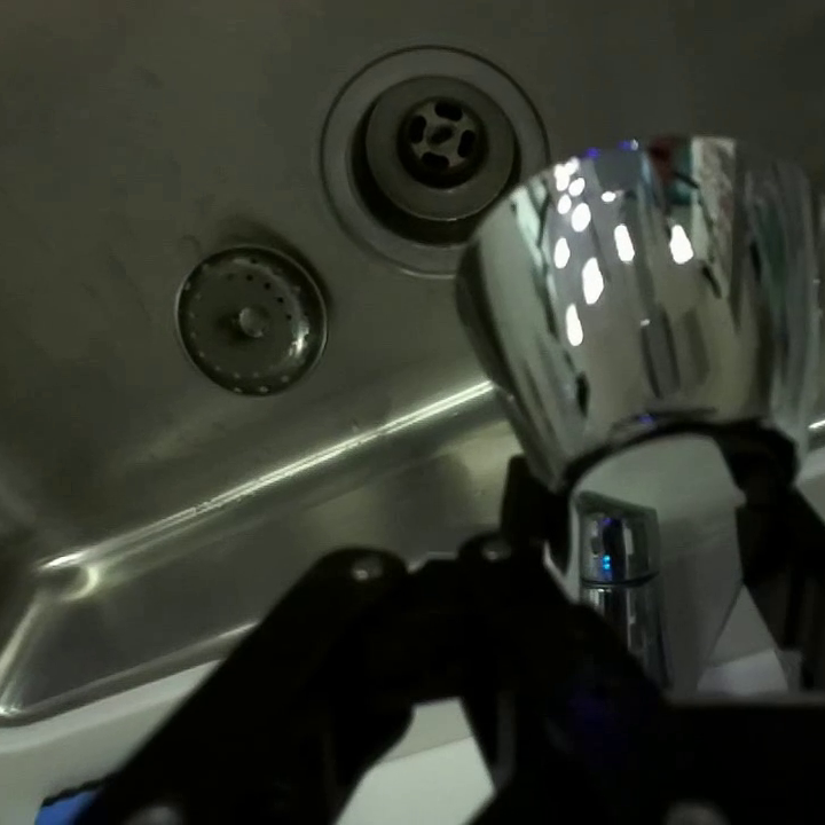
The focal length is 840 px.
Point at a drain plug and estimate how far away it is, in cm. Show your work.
Position in the image: (252, 311)
Edge pixels: (251, 245), (251, 393)
Apparent span = 393 - 245 = 148 px
True span ≈ 7.7 cm
Distance = focal length × true span / apparent span = 840 × 7.7 / 148 = 43.7 cm
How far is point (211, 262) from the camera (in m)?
0.435
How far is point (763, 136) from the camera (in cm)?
40.9
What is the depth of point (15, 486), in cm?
52.7
